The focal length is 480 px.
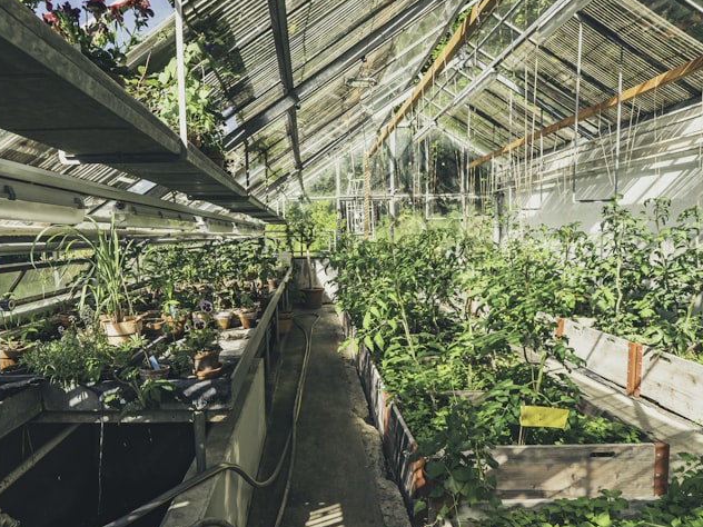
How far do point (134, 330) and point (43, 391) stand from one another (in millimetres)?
632

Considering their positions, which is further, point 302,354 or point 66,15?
point 302,354

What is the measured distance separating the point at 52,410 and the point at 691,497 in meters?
2.75

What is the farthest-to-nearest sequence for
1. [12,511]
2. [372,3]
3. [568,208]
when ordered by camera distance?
1. [568,208]
2. [372,3]
3. [12,511]

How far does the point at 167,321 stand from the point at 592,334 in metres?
4.65

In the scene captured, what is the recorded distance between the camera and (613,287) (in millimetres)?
5963

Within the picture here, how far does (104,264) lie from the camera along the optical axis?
9.02 feet

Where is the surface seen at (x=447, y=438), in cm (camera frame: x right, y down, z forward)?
(41, 78, 212)

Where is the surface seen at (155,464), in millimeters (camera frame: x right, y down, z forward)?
(-1354, 1382, 3135)

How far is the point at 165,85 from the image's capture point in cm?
260

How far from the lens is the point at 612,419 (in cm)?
406

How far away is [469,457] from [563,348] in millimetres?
820

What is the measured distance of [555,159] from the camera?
463 inches

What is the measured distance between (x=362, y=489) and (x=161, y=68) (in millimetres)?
3265

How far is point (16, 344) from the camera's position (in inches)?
91.3

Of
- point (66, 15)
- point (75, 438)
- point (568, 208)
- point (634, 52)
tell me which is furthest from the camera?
point (568, 208)

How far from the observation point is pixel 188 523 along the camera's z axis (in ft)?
6.19

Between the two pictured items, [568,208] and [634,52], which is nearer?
[634,52]

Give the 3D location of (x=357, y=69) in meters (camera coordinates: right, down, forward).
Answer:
(0.05, -2.74, 6.97)

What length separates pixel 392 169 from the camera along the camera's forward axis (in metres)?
12.6

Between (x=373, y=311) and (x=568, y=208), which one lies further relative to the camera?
(x=568, y=208)

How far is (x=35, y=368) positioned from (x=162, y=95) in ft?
4.94

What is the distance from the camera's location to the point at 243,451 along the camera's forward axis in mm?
3074
